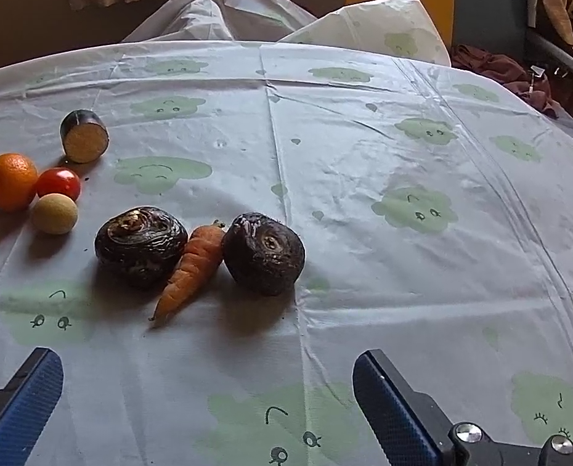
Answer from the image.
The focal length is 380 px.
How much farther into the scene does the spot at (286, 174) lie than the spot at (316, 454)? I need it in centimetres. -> 12.6 cm.
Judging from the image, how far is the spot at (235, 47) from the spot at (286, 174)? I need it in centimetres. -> 27.0 cm.
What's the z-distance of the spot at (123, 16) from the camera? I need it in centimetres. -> 100.1 cm.
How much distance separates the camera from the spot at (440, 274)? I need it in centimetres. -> 20.8 cm.
